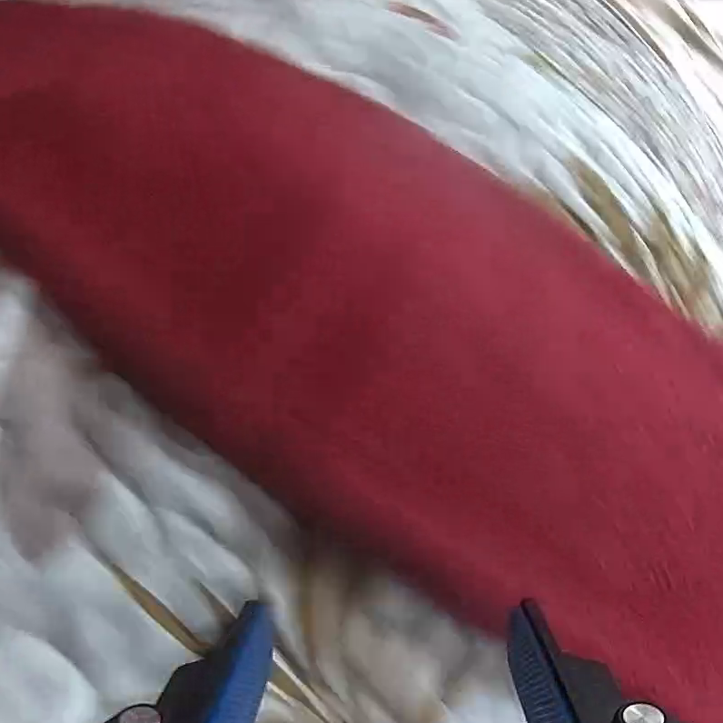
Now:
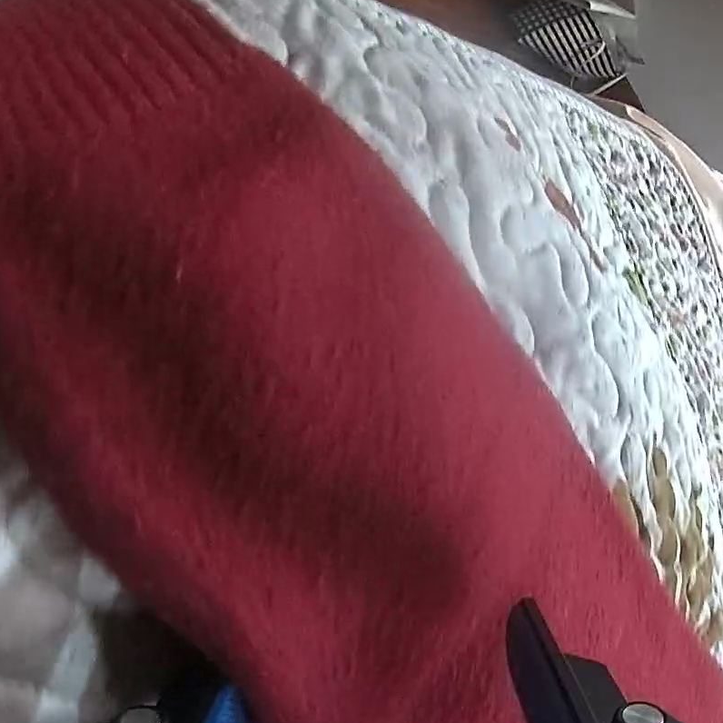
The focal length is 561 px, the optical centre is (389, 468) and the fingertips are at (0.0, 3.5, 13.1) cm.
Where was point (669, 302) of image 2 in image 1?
[583, 68]
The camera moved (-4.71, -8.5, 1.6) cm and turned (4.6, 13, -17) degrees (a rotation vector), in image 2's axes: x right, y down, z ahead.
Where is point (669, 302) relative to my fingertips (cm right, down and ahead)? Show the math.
Same point in image 1: (583, 68)
Lens distortion: too large to triangulate
Depth ≈ 28.9 cm
Right of the camera ≈ 16.5 cm
Down from the camera ≈ -9.8 cm
Offset = (right, down, depth) − fingertips = (16.5, -9.8, 28.9) − (0.0, 3.5, 13.1) = (16.5, -13.3, 15.8) cm
Is that point where the fingertips would close? no
